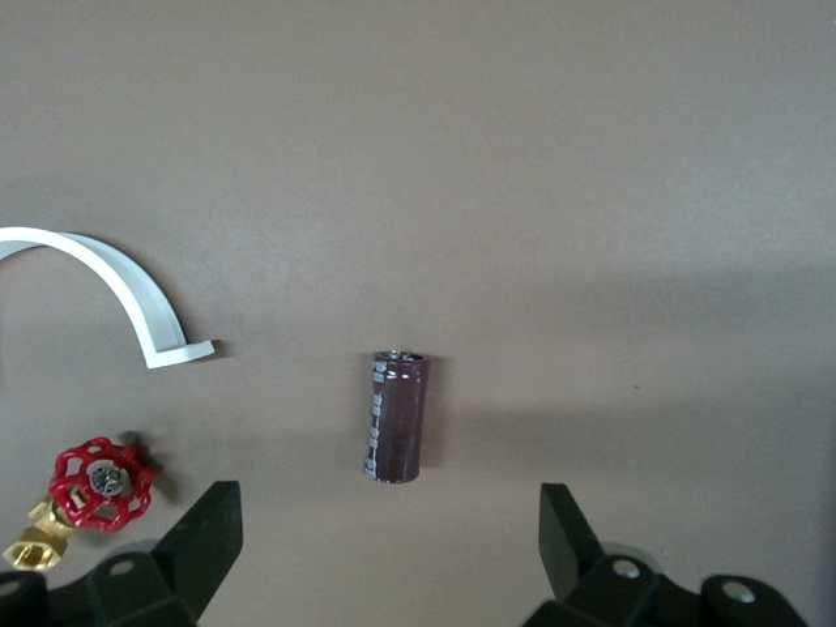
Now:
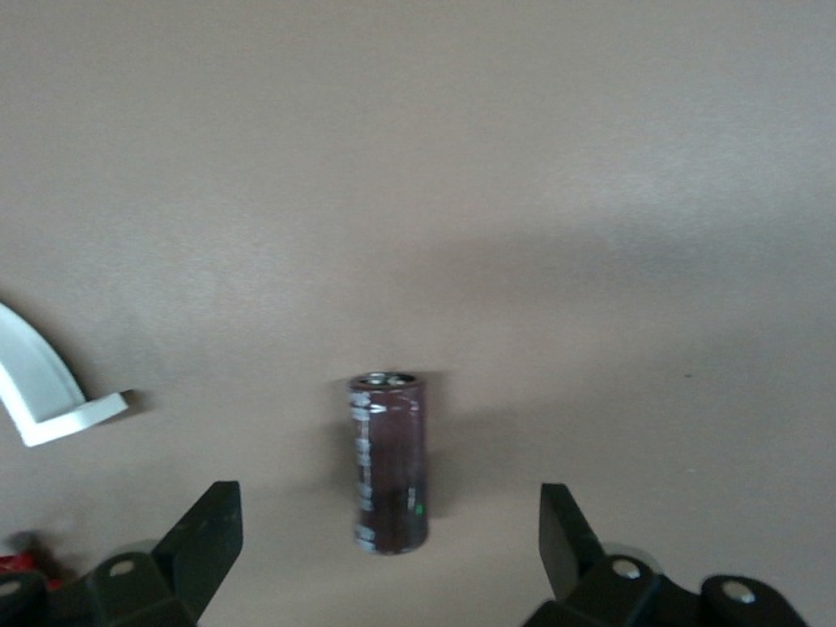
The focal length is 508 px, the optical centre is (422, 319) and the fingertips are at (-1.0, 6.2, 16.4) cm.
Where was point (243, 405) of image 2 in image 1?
[296, 361]
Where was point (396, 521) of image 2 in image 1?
[395, 459]
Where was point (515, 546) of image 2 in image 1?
[486, 498]
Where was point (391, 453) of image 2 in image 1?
[397, 409]
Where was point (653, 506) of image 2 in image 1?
[597, 486]
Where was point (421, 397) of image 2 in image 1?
[424, 372]
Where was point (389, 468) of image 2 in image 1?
[394, 420]
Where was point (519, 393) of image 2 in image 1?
[503, 383]
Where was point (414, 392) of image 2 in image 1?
[420, 367]
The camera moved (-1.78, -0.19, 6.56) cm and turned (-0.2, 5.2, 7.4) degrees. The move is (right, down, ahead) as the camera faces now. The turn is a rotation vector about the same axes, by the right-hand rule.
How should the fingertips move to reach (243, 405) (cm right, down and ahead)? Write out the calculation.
Same point in image 1: (296, 361)
Lens distortion: small
Without the rotation = (296, 361) rotated by (0.2, -5.2, -7.4) degrees = (253, 380)
Shift in y = 380 − 405 = -25 px
Pixels from centre = 380 − 319 = 61 px
Depth = (focal length × move down − pixels from centre × move ahead) ÷ shift = (508 × (-0.19) − 61 × 6.56) ÷ (-25) = (-96.52 − 400.16) ÷ (-25) = -496.68 ÷ (-25) = 19.9 cm
Right of the camera = (x − centre x) × depth ÷ focal length = (243 − 422) × 19.9 ÷ 508 = -7.0 cm
Down from the camera = (y − centre y) × depth ÷ focal length = (405 − 319) × 19.9 ÷ 508 = 3.4 cm
From the fingertips = (right, down, depth) − fingertips = (-7.0, 3.4, 19.9) − (-1.0, 6.2, 16.4) = (-6.0, -2.8, 3.5) cm
Would the fingertips close on that exact spot? no
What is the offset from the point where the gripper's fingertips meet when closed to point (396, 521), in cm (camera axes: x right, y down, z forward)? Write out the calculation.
Same point in image 1: (395, 459)
Lens distortion: small
Without the rotation = (395, 459) rotated by (0.2, -5.2, -7.4) degrees = (367, 463)
Shift in y = 463 − 521 = -58 px
Pixels from centre = 463 − 319 = 144 px
Depth = (focal length × move down − pixels from centre × move ahead) ÷ shift = (508 × (-0.19) − 144 × 6.56) ÷ (-58) = (-96.52 − 944.64) ÷ (-58) = -1041.16 ÷ (-58) = 18.0 cm
Right of the camera = (x − centre x) × depth ÷ focal length = (396 − 422) × 18.0 ÷ 508 = -0.9 cm
Down from the camera = (y − centre y) × depth ÷ focal length = (521 − 319) × 18.0 ÷ 508 = 7.2 cm
From the fingertips = (right, down, depth) − fingertips = (-0.9, 7.2, 18.0) − (-1.0, 6.2, 16.4) = (0.1, 1.0, 1.6) cm
Would the fingertips close on that exact spot? maybe
